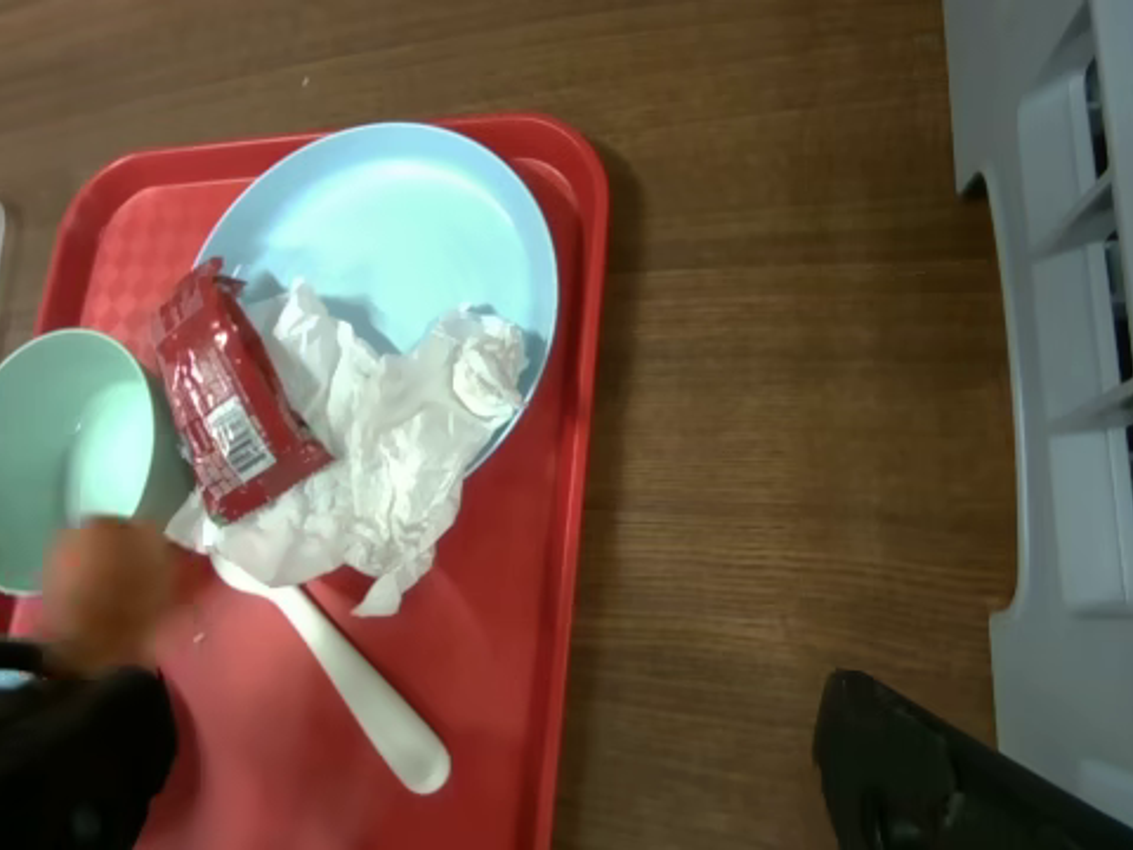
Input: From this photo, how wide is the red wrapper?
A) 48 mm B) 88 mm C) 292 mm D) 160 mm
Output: A) 48 mm
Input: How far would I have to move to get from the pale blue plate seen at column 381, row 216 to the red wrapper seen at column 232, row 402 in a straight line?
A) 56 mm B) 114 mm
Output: B) 114 mm
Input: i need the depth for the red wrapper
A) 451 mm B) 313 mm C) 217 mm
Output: B) 313 mm
